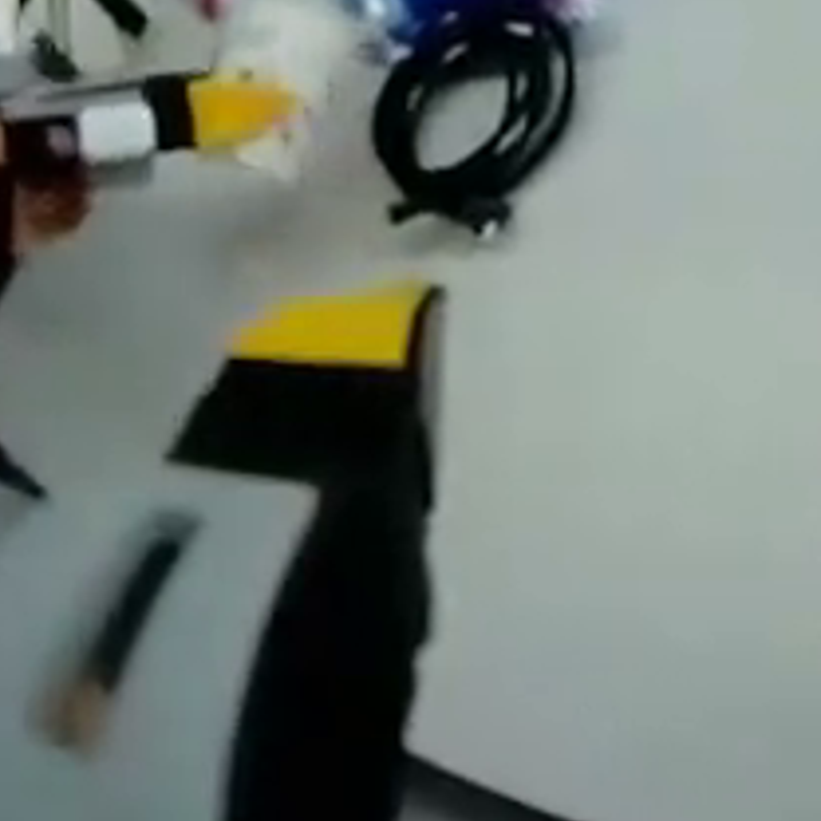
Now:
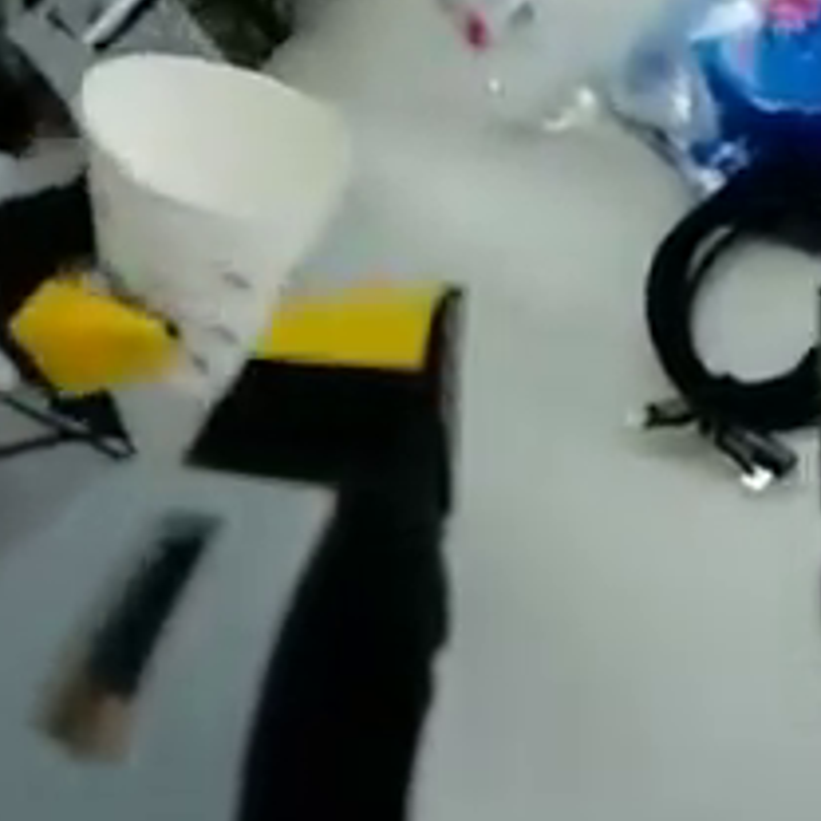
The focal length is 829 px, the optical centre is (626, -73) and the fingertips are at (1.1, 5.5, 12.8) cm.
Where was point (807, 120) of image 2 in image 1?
out of view
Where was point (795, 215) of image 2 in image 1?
[477, 54]
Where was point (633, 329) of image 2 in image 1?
[374, 174]
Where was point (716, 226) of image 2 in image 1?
[419, 81]
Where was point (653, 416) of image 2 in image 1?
[395, 214]
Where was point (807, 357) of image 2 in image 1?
[498, 136]
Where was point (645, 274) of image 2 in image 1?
[375, 135]
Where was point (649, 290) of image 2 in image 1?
[373, 130]
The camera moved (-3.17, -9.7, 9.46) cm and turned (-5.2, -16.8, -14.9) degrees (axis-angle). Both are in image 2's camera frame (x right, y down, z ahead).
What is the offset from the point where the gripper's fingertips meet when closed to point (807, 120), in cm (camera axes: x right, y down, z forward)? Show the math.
Match in image 1: out of view, so can't triangulate
Estimated depth: about 30.9 cm
Right of the camera: about 7.0 cm
Down from the camera: about 7.5 cm
Offset = (right, down, depth) - fingertips = (7.0, 7.5, 30.9) - (1.1, 5.5, 12.8) = (5.9, 2.0, 18.1) cm
Is that point where the fingertips would close? no
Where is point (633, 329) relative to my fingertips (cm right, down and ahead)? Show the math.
Match in image 1: (374, 174)
Lens distortion: too large to triangulate
Estimated depth: about 30.6 cm
Right of the camera: about 0.3 cm
Down from the camera: about 16.2 cm
Offset = (right, down, depth) - fingertips = (0.3, 16.2, 30.6) - (1.1, 5.5, 12.8) = (-0.8, 10.7, 17.8) cm
Is that point where the fingertips would close? no
